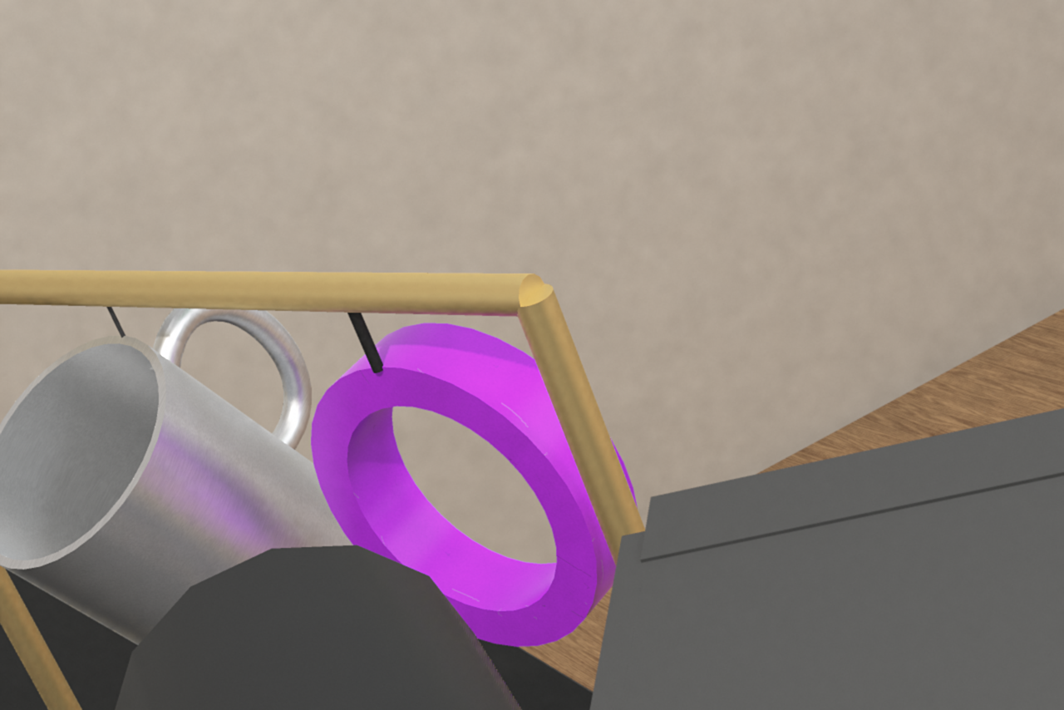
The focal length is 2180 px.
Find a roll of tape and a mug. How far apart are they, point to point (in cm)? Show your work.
Roll of tape: pixel (414, 529), depth ≈ 69.3 cm
Mug: pixel (181, 486), depth ≈ 67.2 cm
Difference across the image ≈ 7.2 cm
Depth difference = 69.3 - 67.2 = 2.1 cm
Distance = √(difference across the image² + depth difference²) = √(7.2² + 2.1²) = 7.5 cm
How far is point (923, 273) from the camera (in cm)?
303.5
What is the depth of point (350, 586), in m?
0.42
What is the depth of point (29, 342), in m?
2.60
